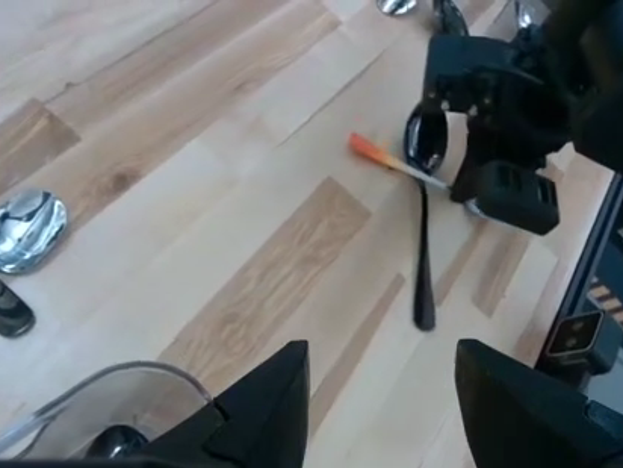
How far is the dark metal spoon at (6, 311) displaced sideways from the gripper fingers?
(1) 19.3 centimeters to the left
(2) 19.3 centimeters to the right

1

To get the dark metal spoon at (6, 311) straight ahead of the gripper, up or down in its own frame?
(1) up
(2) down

2

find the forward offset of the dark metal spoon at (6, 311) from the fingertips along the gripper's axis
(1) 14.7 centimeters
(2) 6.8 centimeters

1

